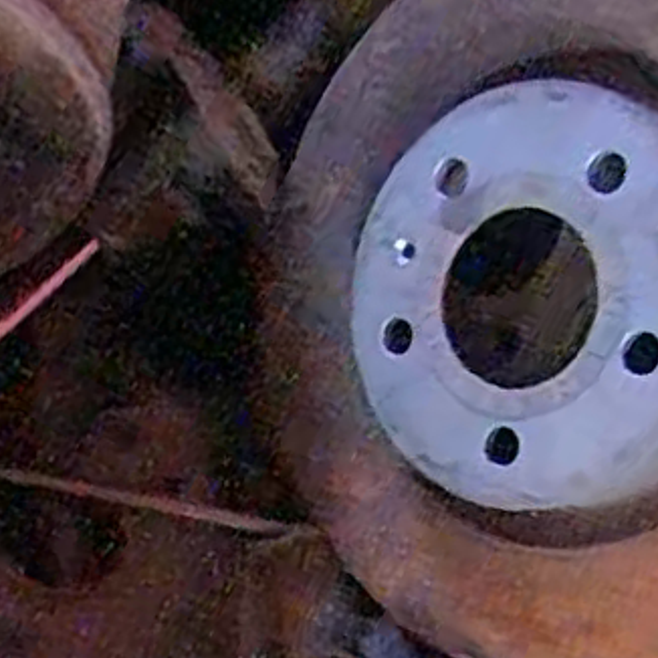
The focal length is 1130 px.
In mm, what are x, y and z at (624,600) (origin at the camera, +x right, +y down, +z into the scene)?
(113, 103, 416)

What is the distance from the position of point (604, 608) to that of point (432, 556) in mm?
87

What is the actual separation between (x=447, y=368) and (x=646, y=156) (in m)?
0.11

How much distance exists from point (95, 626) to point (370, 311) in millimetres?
206

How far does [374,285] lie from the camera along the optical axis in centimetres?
47.1

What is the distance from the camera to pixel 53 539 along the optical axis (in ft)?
1.83

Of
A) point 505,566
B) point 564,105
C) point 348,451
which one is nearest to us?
point 564,105

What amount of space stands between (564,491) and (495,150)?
5.17 inches

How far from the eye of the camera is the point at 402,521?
1.630ft

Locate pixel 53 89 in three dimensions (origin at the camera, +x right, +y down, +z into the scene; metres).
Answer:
(-0.108, -0.093, 0.467)

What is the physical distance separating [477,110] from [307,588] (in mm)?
225

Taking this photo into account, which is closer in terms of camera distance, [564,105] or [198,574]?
[564,105]

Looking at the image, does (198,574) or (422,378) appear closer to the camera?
(422,378)

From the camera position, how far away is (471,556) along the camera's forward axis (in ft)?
1.54

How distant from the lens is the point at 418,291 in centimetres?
45.7

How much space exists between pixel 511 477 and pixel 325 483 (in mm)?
127

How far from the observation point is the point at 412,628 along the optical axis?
1.574ft

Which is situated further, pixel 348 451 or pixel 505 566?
pixel 348 451

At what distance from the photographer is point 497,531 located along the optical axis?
467 mm

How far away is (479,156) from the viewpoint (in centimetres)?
44.2

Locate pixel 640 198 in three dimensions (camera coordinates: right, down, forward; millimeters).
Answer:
(108, -44, 395)

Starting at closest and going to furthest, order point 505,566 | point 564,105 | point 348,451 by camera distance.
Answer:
point 564,105 → point 505,566 → point 348,451

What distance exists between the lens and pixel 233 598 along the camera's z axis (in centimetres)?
52.9
